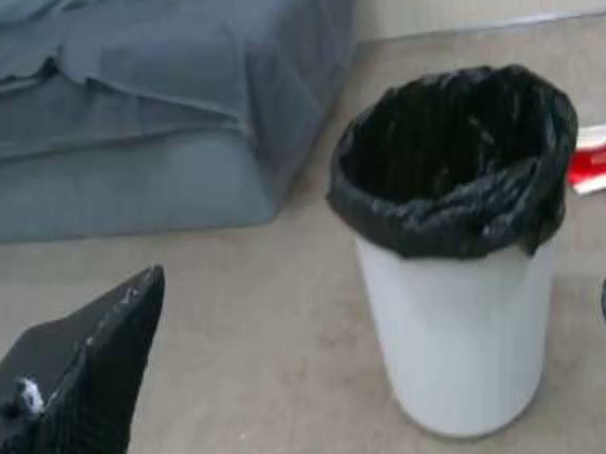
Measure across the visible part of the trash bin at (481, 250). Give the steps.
True size ≈ 19.9 cm
Opposite edges: (355, 232), (552, 261)
Apparent size = sqrt((552 - 355)^2 + (261 - 232)^2) = 199 px
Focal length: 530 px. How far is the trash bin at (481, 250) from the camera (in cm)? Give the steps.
Distance = focal length * true size / apparent size = 530 * 19.9 / 199 = 53.0 cm
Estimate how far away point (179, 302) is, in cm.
95.8
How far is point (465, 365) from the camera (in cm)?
56.2
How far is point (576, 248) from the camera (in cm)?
79.1
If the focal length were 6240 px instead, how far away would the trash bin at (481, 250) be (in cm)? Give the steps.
Distance = focal length * true size / apparent size = 6240 * 19.9 / 199 = 624.0 cm
